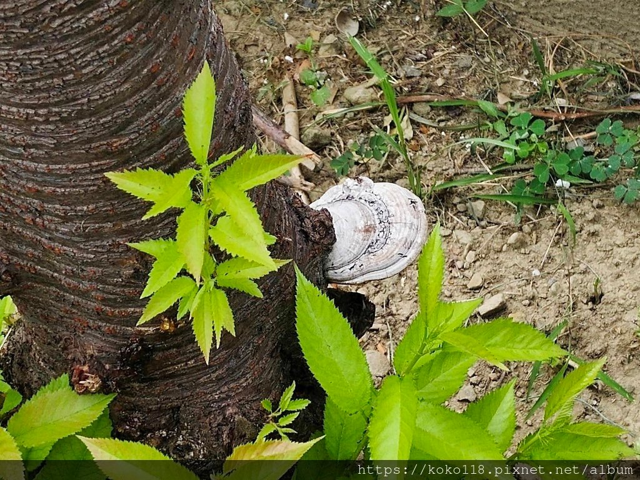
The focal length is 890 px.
The yellow-green leaf at [200, 114] and the green leaf at [331, 347] are 21.8 centimetres apart.
The nearer to the camera, of the yellow-green leaf at [200, 114] and the green leaf at [331, 347], is the yellow-green leaf.
The breadth of the green leaf at [331, 347] is about 3.9 centimetres.
Measured along its longest side, the green leaf at [331, 347] is about 11.5 centimetres.
A ruler laid along the yellow-green leaf at [200, 114] would read about 6.1 centimetres.
